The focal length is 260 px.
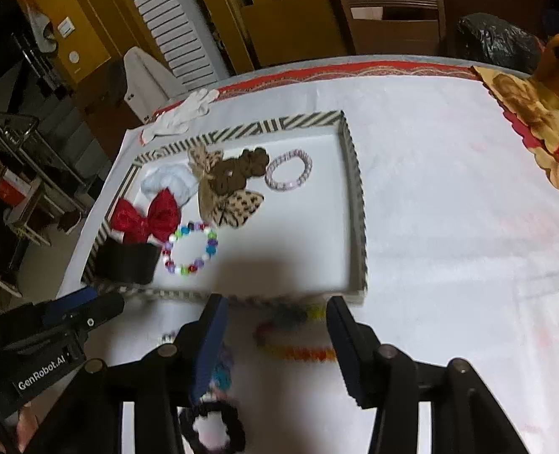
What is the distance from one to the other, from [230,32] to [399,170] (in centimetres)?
93.8

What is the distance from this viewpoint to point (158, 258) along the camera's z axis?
10.59 inches

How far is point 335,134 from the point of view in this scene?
1.018 ft

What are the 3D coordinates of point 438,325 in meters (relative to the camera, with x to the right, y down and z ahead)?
(0.129, 0.078, 0.168)

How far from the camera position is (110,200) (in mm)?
394

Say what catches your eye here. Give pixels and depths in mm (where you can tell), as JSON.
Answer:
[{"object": "multicolour bead bracelet", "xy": [189, 250]}, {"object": "black scrunchie", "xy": [212, 435], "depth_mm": 159}, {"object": "orange-rainbow bracelet", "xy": [292, 350]}, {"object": "striped-rim tray", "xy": [357, 200]}]

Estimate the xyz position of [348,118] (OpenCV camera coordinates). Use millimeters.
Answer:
(98, -154, 332)

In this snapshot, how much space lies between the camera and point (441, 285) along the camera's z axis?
7.26 inches

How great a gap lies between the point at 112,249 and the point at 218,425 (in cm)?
22.8

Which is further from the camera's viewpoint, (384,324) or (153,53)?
(153,53)

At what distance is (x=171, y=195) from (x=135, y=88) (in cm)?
85.3

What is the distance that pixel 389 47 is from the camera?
654mm

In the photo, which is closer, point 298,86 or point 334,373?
point 334,373

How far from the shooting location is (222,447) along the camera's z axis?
15.1cm

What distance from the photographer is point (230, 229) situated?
27.2cm

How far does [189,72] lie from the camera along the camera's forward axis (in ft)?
3.073

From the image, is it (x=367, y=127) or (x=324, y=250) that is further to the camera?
(x=367, y=127)

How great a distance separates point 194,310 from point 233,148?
22.4 centimetres
